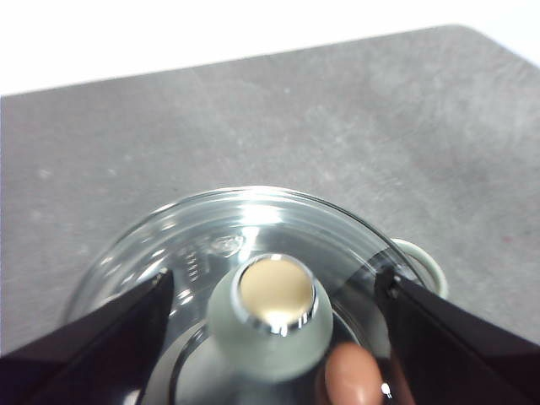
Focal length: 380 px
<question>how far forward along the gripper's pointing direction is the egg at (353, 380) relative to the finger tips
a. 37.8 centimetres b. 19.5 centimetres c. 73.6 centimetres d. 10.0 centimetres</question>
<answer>d</answer>
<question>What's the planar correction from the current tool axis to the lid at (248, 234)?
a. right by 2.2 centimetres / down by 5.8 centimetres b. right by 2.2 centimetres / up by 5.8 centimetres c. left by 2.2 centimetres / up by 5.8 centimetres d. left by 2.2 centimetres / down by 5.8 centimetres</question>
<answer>d</answer>
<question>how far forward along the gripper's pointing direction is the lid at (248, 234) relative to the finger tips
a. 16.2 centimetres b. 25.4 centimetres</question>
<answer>a</answer>
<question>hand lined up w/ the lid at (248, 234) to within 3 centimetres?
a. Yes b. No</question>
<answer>b</answer>
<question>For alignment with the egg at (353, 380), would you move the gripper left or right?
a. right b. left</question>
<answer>a</answer>
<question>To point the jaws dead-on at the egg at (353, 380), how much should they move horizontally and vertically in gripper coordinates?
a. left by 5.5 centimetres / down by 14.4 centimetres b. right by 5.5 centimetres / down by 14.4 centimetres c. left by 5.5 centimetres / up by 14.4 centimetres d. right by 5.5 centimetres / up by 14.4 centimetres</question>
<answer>b</answer>
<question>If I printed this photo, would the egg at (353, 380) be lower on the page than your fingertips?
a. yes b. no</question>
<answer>a</answer>
